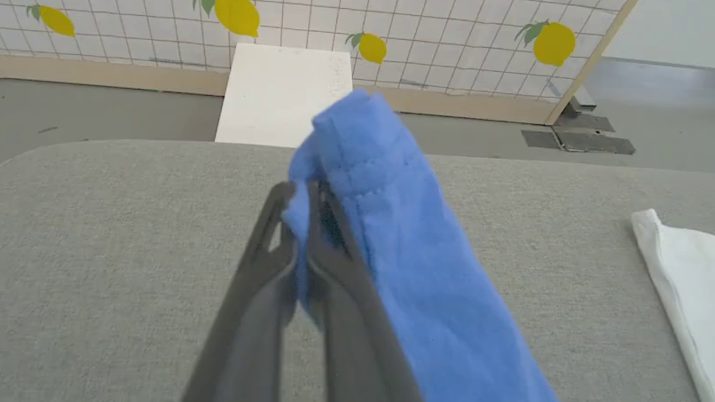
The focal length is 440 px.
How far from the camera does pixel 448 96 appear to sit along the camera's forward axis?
0.918 metres

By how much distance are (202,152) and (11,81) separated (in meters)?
0.772

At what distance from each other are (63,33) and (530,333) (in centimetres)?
88.2

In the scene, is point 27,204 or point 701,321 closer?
point 27,204

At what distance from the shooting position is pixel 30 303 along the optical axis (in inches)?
9.69

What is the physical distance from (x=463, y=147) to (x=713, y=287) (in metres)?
0.607

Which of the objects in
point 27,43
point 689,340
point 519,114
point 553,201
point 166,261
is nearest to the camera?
point 166,261

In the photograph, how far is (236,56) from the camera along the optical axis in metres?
0.756

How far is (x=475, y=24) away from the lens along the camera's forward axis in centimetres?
78.9

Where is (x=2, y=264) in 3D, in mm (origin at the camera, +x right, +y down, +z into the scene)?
(-238, 44, 259)

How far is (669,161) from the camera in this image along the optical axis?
39.57 inches

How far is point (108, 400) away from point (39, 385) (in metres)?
0.042

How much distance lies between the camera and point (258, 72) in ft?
2.436

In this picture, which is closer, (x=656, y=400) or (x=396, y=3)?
(x=656, y=400)

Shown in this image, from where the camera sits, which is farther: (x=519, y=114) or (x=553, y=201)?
(x=519, y=114)

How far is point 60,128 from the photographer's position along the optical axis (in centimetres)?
74.9

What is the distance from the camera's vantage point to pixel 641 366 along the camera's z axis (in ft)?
0.967

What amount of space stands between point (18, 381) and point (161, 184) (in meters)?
0.155

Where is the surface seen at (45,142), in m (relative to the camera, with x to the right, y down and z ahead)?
(-0.580, -0.107, 0.721)

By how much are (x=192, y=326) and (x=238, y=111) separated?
0.484 meters

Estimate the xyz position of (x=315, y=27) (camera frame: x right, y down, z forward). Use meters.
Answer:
(-0.074, -0.318, 0.763)

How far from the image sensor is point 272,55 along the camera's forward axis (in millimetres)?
775

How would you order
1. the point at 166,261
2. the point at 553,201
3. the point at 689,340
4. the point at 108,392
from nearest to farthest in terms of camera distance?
the point at 108,392 < the point at 166,261 < the point at 689,340 < the point at 553,201
